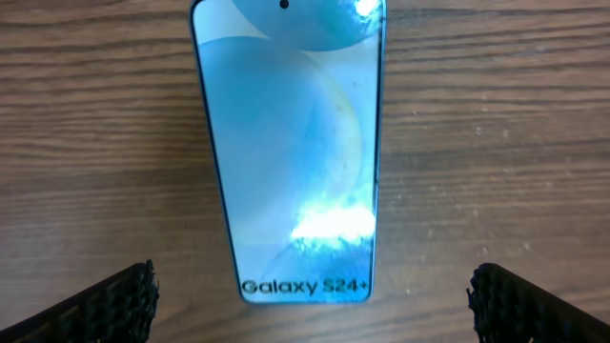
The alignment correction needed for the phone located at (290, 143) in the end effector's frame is 0.6 centimetres left and 2.3 centimetres up.
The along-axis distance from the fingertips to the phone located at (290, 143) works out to 5.7 centimetres.
